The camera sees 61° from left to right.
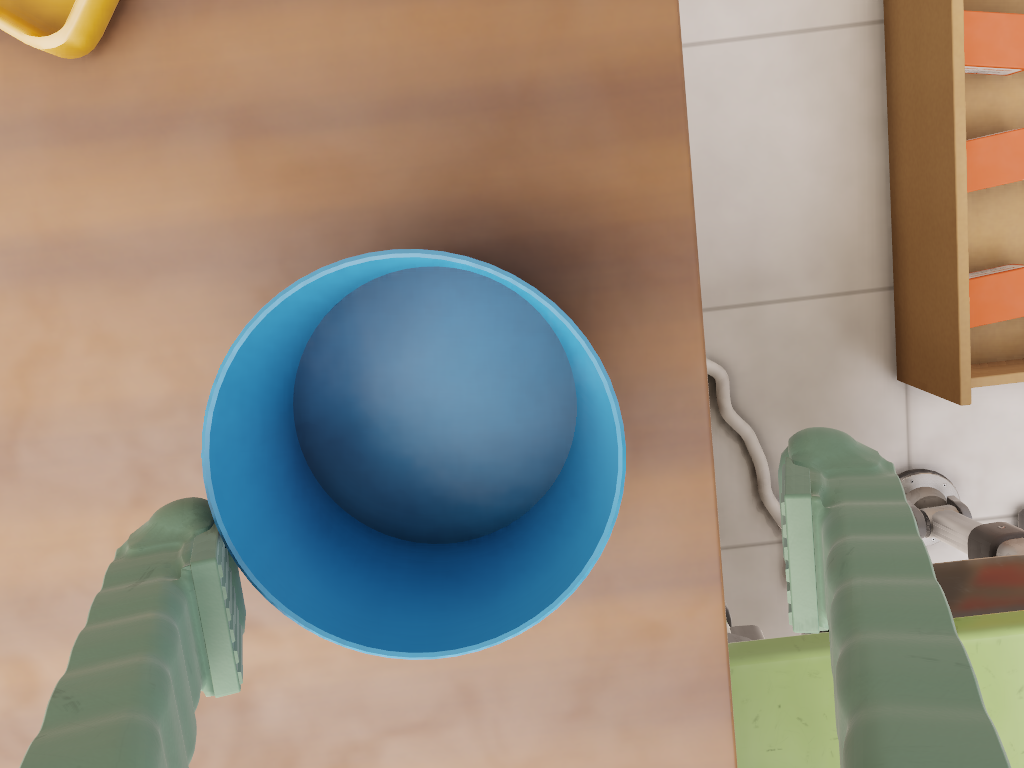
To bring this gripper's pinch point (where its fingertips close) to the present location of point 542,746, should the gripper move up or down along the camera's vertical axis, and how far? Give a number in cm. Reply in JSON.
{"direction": "down", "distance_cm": 8.3}

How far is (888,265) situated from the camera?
3.335ft

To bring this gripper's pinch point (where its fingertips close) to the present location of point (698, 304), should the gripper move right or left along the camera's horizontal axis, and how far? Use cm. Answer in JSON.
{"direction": "right", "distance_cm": 5.9}

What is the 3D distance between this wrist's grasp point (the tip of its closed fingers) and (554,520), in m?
0.021

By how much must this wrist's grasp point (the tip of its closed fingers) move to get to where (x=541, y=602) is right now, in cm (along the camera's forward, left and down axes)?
(-1.6, -0.8, 1.4)

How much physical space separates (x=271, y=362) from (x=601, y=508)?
9.6cm

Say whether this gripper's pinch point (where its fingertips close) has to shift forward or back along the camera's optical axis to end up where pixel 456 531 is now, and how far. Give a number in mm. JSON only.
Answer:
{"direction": "forward", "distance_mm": 40}

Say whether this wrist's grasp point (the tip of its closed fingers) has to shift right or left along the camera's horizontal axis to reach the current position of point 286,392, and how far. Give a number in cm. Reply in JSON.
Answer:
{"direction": "left", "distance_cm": 6.6}

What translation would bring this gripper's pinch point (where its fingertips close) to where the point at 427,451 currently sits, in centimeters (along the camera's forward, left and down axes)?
(3.6, 2.5, -1.9)

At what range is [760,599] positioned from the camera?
3.581 feet

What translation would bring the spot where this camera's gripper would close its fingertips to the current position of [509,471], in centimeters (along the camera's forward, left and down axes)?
(3.7, 0.0, -1.3)

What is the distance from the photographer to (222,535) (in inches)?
8.11

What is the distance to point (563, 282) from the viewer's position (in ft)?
0.872

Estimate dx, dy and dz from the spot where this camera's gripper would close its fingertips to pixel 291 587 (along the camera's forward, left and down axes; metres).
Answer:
(-0.013, 0.055, 0.011)

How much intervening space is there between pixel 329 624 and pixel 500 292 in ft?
0.347

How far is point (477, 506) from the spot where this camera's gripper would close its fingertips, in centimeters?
4.0

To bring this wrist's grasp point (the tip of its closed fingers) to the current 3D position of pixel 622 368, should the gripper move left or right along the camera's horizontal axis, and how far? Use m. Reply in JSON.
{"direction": "right", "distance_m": 0.036}

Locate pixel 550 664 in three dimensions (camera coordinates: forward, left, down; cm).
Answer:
(28.9, -1.3, 9.4)

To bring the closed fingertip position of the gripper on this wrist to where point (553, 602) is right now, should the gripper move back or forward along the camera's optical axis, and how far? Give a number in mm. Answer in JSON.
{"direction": "back", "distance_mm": 20}

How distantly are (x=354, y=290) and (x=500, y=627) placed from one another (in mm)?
107
